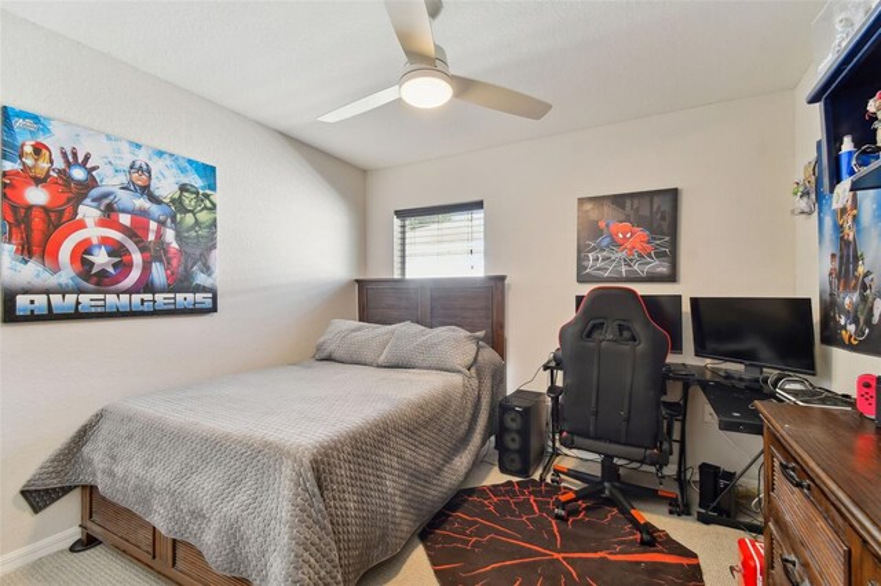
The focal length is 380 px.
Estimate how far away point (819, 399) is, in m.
1.55
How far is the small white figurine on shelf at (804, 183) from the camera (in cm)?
217.2
